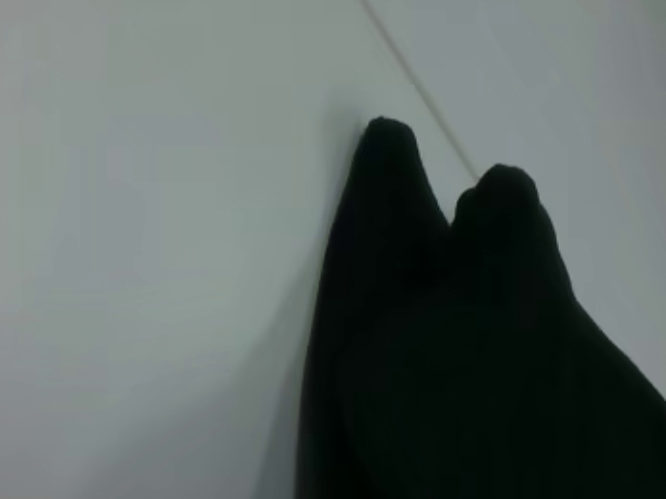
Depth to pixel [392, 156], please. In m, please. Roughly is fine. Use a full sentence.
From the viewpoint of this photo, pixel [392, 156] is 0.30 m away.
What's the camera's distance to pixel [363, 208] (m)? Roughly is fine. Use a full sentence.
From the viewpoint of this photo, pixel [363, 208] is 0.28 m away.
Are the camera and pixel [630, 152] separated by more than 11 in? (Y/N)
Y
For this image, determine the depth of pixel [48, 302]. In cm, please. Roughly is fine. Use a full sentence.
From where the picture was taken, pixel [48, 302] is about 18 cm away.
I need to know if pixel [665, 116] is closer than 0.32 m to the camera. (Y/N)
N
